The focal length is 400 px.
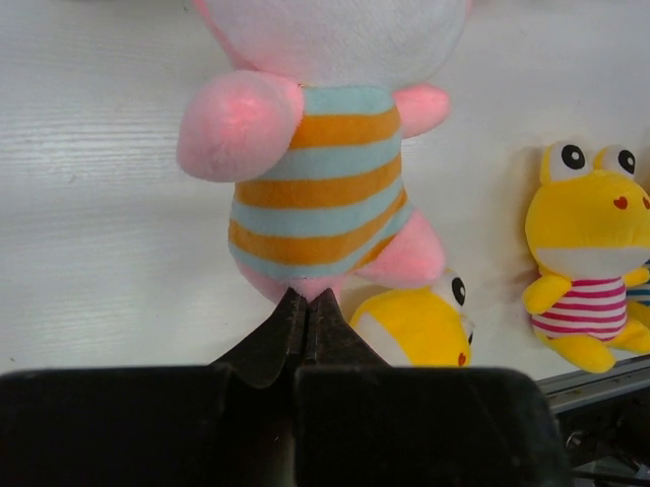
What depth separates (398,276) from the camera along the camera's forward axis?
172 millimetres

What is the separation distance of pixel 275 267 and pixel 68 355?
0.727ft

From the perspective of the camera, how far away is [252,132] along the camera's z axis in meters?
0.10

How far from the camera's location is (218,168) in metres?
0.10

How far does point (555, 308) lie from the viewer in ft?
1.17

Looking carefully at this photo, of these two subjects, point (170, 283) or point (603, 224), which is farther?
point (603, 224)

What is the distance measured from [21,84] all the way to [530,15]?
15.75 inches

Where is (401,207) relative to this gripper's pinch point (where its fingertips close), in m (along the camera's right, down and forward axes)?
(0.037, -0.034, 0.016)

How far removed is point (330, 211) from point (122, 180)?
197 mm

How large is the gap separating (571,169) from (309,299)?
310 millimetres

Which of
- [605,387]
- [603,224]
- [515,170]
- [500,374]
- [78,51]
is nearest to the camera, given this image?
[500,374]

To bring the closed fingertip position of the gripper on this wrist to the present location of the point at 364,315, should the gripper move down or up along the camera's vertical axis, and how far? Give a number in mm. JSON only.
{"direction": "down", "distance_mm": 32}

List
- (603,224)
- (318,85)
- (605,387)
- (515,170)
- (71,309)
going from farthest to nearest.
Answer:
(605,387) > (515,170) > (603,224) > (71,309) > (318,85)

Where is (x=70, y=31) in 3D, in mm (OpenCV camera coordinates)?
(-161, -136, 245)

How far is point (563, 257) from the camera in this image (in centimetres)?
33.4

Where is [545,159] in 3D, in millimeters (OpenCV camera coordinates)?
(192, -79, 348)

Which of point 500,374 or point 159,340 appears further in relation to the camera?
point 159,340

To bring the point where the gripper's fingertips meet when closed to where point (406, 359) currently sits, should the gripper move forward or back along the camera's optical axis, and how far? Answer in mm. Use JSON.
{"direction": "forward", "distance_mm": 126}

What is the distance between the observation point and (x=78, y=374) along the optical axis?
3.4 cm

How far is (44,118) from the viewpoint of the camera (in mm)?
248

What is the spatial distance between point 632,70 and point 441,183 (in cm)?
24.9

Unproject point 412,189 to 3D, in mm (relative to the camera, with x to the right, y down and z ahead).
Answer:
(73, -52, 341)

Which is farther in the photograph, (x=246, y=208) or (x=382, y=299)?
(x=382, y=299)

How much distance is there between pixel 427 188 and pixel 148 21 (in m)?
0.24

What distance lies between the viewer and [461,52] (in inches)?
13.19

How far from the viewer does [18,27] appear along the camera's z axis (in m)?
0.24

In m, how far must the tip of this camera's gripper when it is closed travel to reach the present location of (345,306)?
0.19
